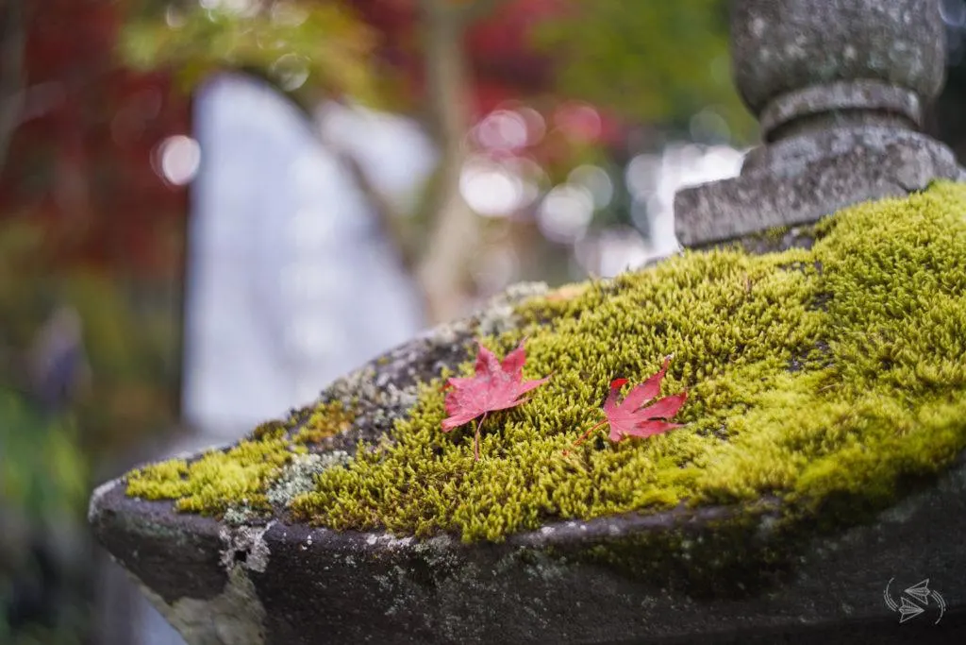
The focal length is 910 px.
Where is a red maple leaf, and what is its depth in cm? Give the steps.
Position in the image: (635, 411)
Edge pixels: (574, 444), (686, 392)
Span in the image = sqrt((686 - 574)^2 + (444 - 392)^2) = 123 px
True span: about 5.5 cm
Distance = focal length * true span / span in the image = 910 * 5.5 / 123 = 40.7 cm
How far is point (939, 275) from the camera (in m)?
0.42
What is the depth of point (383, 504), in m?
0.42
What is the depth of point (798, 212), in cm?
51.9
